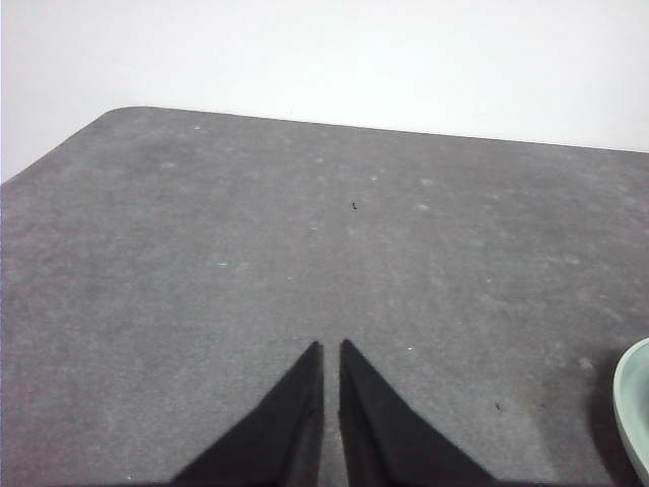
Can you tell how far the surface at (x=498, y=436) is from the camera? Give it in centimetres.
25.6 centimetres.
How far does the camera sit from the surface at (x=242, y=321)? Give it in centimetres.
31.5 centimetres.
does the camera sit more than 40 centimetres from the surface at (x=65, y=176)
Yes.
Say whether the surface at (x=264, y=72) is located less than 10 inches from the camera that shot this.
No.
